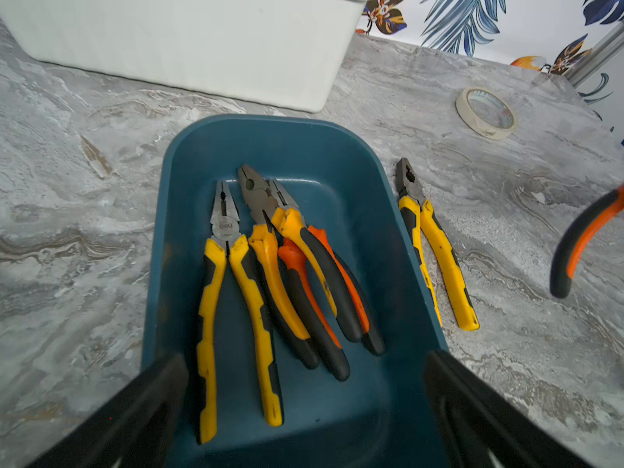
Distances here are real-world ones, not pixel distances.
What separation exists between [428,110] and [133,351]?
43.4 centimetres

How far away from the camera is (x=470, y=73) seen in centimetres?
47.1

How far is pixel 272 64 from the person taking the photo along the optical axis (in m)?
0.249

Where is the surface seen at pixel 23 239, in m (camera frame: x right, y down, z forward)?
(-0.208, 0.004, 0.184)

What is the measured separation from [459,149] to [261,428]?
37.5cm

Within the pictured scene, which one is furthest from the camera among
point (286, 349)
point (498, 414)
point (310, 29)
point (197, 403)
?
point (310, 29)

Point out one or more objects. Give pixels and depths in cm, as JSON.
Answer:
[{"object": "storage box", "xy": [260, 121], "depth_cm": 20.8}]

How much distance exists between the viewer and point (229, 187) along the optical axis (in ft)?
0.781

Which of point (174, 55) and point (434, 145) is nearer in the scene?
point (174, 55)

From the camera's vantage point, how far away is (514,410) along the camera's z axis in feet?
0.207

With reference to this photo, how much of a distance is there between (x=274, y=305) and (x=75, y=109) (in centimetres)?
25.9

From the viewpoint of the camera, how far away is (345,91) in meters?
0.354

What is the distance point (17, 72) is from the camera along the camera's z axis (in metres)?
0.239

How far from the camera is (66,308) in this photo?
17.3 cm

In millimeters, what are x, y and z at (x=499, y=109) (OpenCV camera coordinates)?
(305, -191, 423)

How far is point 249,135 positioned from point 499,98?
17.18 inches

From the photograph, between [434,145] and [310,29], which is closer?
[310,29]

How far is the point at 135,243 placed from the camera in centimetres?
20.1
